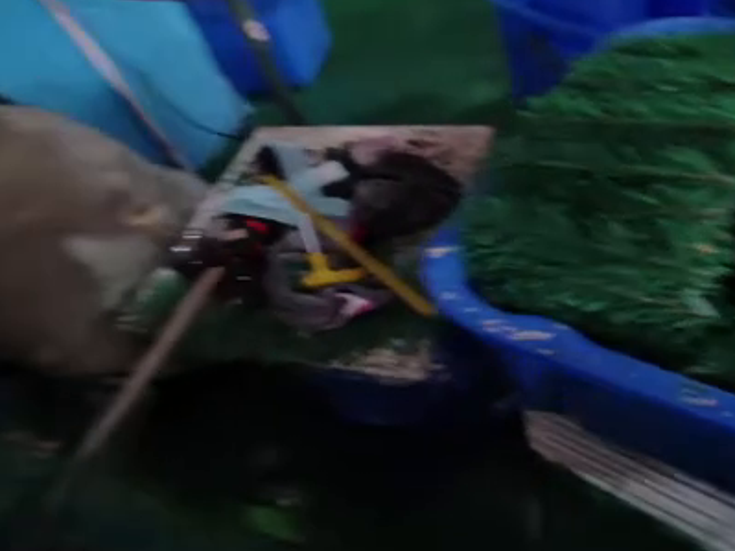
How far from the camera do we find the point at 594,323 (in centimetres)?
37.7

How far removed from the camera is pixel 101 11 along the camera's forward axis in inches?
42.95

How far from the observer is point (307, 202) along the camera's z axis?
78.1cm

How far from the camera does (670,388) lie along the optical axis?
330mm

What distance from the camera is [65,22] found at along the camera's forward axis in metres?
1.082

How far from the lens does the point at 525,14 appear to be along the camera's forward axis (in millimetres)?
1125

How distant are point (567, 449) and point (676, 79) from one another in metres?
0.711

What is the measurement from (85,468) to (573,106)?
18.88 inches

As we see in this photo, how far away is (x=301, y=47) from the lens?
1.725 m

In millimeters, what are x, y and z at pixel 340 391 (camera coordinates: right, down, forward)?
(-43, 234, 947)

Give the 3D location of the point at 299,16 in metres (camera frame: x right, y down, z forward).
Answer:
(-0.217, -1.093, 1.696)

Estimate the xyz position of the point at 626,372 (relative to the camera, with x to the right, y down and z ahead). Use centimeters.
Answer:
(14.2, 6.8, 33.9)

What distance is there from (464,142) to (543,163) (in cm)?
40.9

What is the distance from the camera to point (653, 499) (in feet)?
2.883

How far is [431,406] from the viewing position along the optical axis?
36.60 inches
